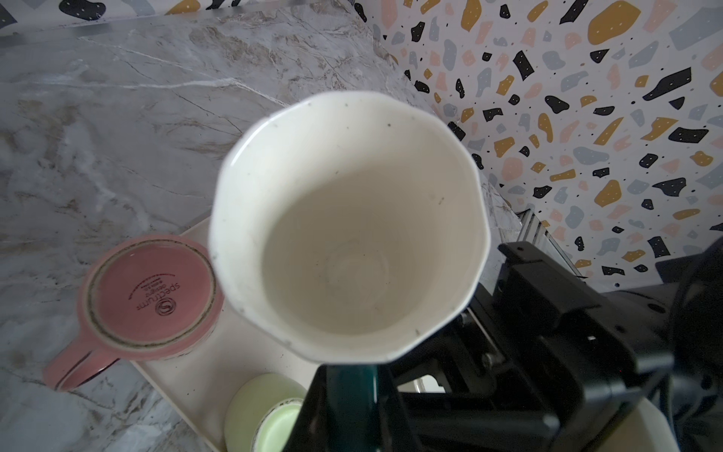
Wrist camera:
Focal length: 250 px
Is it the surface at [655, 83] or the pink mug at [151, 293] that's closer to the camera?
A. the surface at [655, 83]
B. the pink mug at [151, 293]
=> B
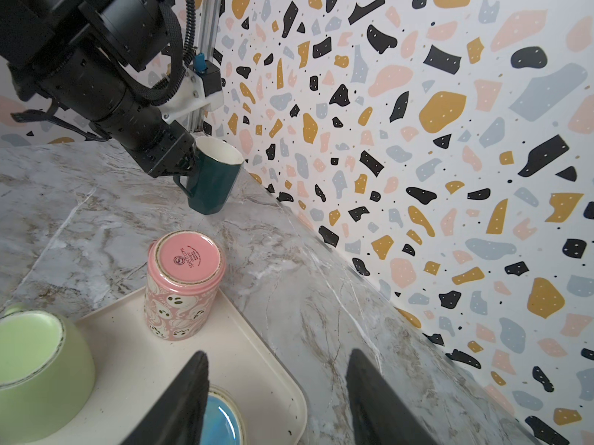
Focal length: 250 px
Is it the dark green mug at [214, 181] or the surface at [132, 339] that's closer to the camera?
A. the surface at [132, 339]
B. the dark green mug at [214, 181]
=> A
